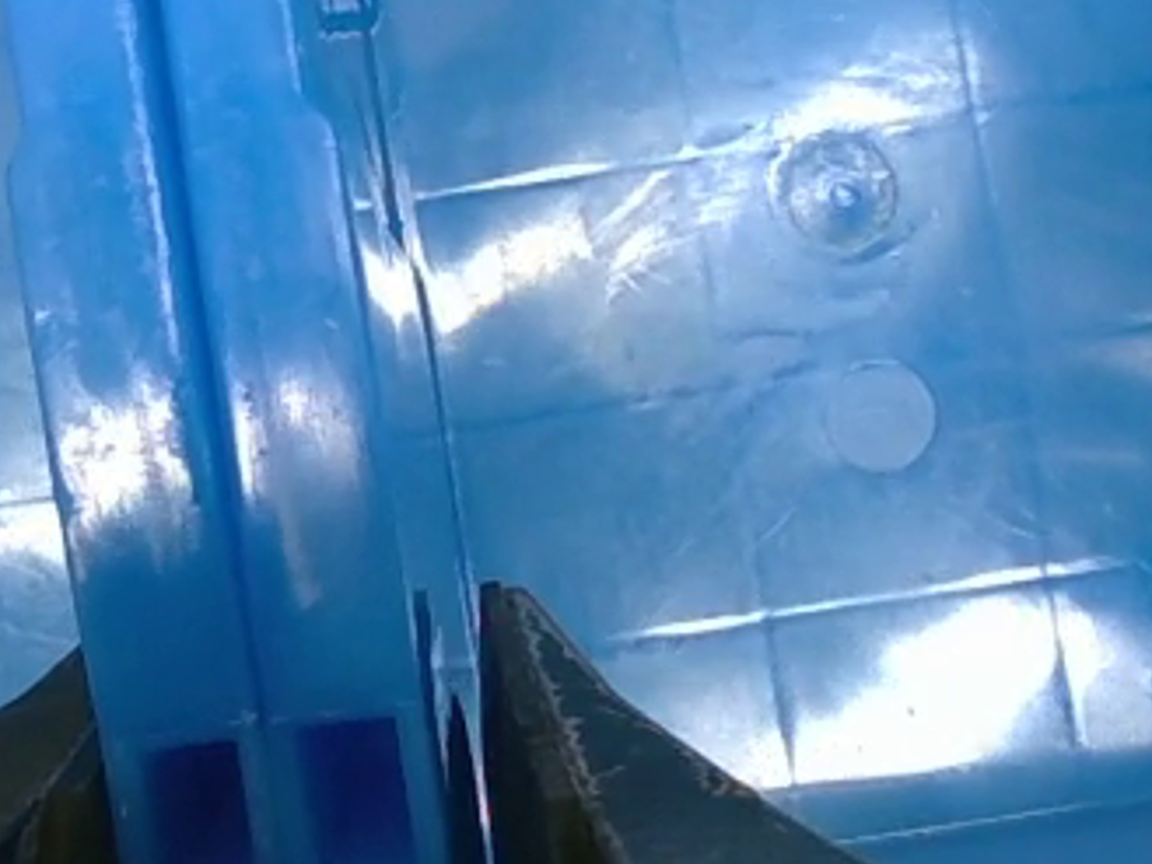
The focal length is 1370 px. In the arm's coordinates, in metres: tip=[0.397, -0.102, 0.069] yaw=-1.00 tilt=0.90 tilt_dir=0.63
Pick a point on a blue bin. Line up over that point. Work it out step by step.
Blue bin: pixel (758, 96)
Going straight down, the gripper lands at: (342, 610)
Error right in the image ≈ 0.054 m
Error up in the image ≈ 0.069 m
Image right, in the arm's axes = (cos(yaw), sin(yaw)) = (cos(-1.00), sin(-1.00)) = (0.540, -0.841)
Image up, in the arm's axes = (-sin(yaw), cos(yaw)) = (0.841, 0.540)
Move = error right × image right + error up × image up = 0.054 × (0.540, -0.841) + 0.069 × (0.841, 0.540) = (0.087, -0.008) m
Target = tip + move = (0.397, -0.102) + (0.087, -0.008) = (0.484, -0.110) m
Length of the move = √(0.087² + (-0.008)²) = 0.087 m
Lined up before moving (within 0.02 m)? 0.087 ≥ 0.02, so no
